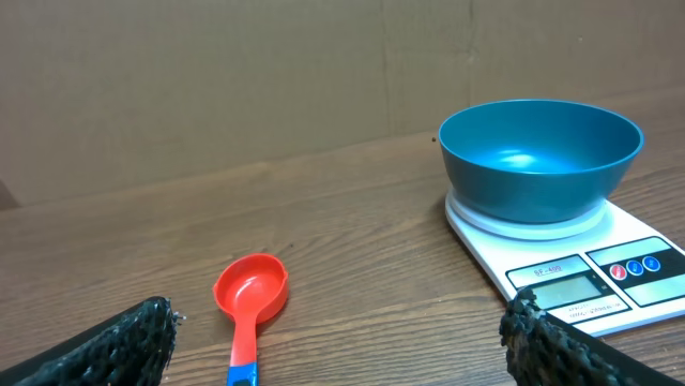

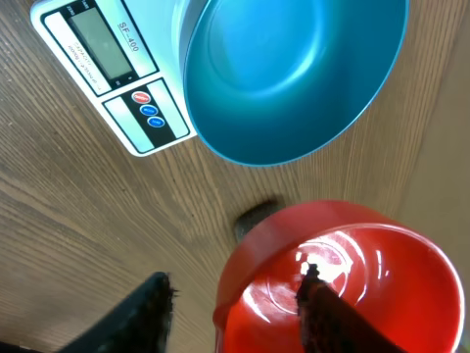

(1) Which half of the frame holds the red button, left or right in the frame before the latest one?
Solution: right
